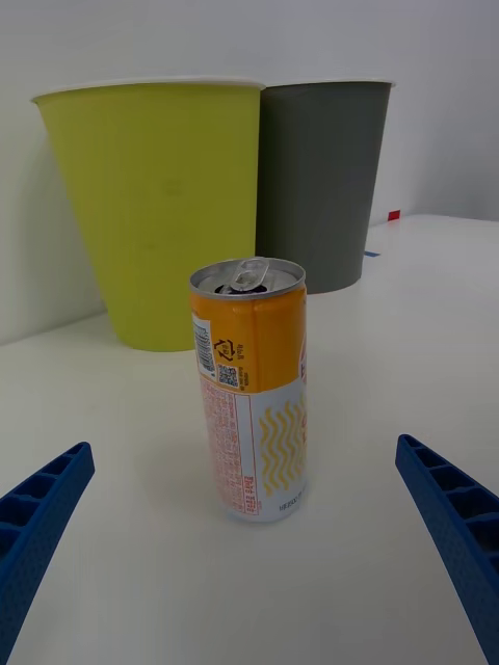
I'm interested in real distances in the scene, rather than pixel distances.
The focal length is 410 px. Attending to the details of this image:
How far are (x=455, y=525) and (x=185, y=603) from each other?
0.141 meters

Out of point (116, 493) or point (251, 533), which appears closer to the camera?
point (251, 533)

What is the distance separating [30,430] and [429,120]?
2.904 ft

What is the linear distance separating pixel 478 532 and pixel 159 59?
0.534m

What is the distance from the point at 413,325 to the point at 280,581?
1.007ft

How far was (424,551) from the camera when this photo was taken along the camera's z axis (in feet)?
0.637

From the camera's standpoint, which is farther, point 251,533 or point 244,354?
point 251,533

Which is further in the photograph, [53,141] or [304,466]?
[53,141]

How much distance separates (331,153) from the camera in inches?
17.19

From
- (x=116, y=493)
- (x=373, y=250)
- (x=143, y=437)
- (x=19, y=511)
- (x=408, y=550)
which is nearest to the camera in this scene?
(x=19, y=511)

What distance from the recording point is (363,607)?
0.570ft

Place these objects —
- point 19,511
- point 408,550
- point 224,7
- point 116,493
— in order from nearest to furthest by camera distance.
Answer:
point 19,511
point 408,550
point 116,493
point 224,7

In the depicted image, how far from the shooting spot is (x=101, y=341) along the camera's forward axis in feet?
1.451

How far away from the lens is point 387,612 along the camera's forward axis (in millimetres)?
171

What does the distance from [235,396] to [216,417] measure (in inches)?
0.80

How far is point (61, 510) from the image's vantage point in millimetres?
113

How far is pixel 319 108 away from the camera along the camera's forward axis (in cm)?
41.1

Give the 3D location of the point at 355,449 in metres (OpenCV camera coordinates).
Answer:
(0.070, 0.075, 0.266)

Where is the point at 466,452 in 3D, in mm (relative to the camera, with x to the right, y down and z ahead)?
(136, 73, 252)

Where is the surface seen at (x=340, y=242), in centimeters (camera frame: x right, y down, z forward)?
(11.2, -11.2, 49.6)

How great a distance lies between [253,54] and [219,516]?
557 millimetres

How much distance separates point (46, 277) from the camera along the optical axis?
0.457 m

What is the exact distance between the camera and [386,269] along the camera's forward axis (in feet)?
1.921
